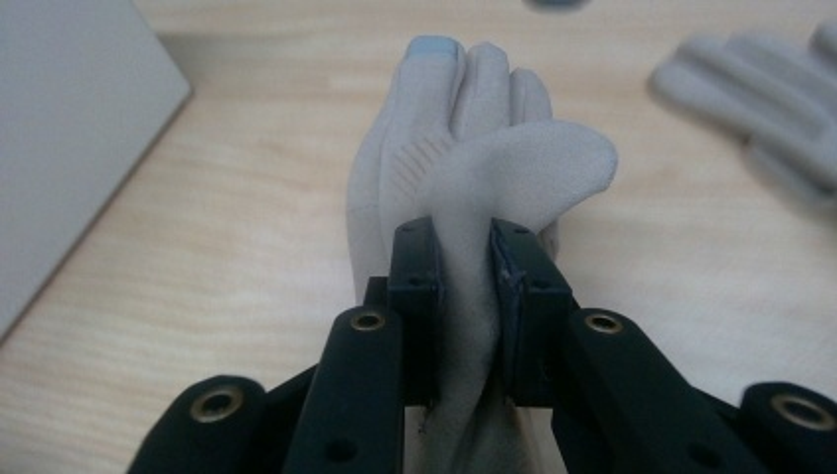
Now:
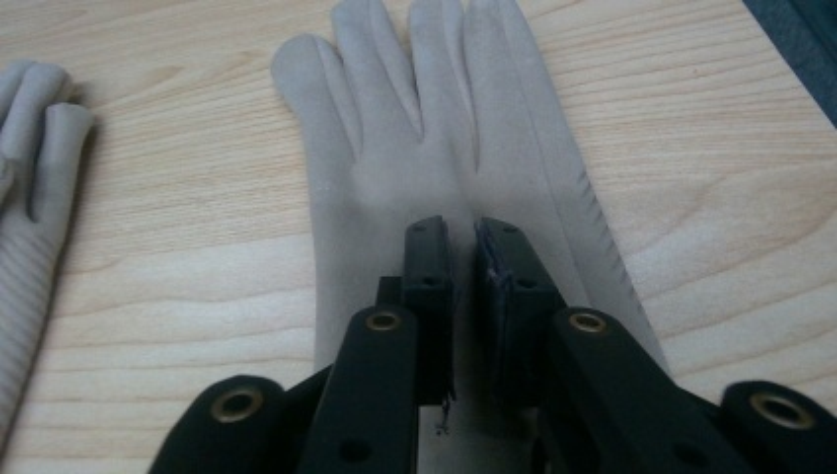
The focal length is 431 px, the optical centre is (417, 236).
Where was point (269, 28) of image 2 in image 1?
[681, 148]
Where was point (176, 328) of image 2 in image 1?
hidden
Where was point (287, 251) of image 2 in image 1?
hidden
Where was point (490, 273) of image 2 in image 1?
on the gripper
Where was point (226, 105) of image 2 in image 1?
[657, 219]
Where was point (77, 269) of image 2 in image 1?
hidden
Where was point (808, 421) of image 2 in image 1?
on the gripper
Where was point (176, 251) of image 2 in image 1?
hidden
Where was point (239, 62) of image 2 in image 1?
[659, 177]
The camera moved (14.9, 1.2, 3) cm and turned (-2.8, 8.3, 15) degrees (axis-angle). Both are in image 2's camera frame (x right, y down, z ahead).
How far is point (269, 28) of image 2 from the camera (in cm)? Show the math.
Same point in image 1: (681, 148)
Lens distortion: small
With the camera's turn undone = (681, 148) rotated by (2.8, -8.3, -15) degrees = (574, 79)
Parallax in x = 574 − 269 = 305 px
Pixels from centre = 574 − 417 = 157 px
Depth = (focal length × move right − pixels from centre × move ahead) ÷ parallax = (431 × 14.9 − 157 × 3) ÷ 305 = (6421.9 − 471) ÷ 305 = 5950.9 ÷ 305 = 19.5 cm
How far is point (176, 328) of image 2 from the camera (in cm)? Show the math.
Same point in image 1: hidden, so can't triangulate
Depth ≈ 12.7 cm
